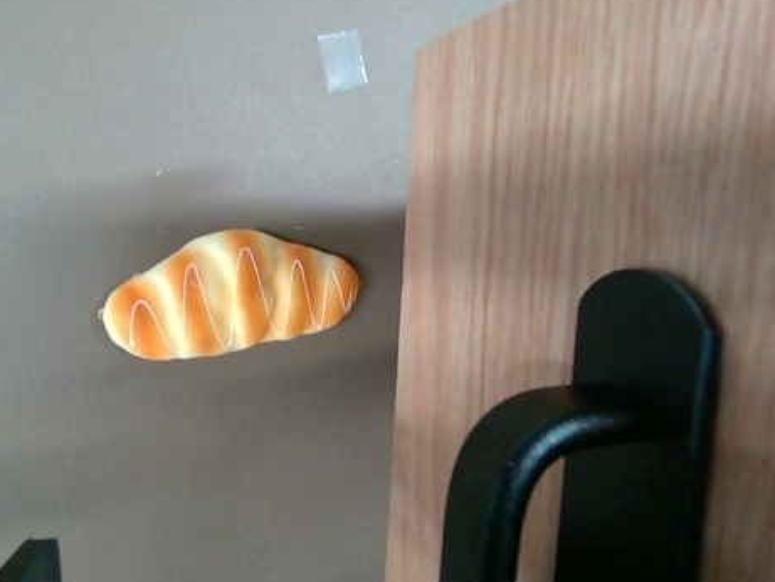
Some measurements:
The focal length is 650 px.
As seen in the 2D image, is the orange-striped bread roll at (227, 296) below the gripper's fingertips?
No.

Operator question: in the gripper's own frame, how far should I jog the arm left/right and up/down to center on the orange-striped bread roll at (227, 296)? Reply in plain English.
Move the gripper 20 mm to the left and 31 mm up.

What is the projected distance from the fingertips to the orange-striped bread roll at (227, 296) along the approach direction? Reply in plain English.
Around 165 mm forward.

